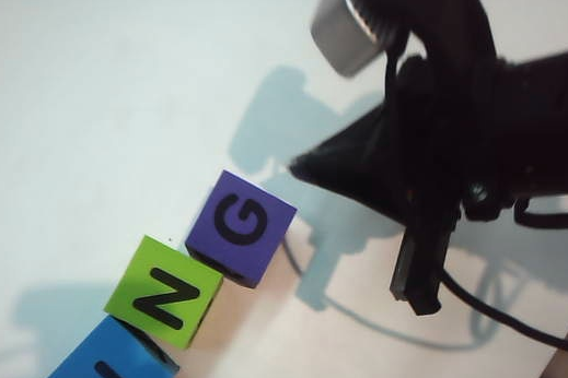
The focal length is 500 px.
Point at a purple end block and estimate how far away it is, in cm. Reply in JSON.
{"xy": [243, 222], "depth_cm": 29.0}
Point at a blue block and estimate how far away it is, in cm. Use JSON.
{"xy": [116, 371], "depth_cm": 27.5}
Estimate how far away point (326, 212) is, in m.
0.35
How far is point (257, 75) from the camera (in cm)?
35.4
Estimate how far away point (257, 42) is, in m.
0.36
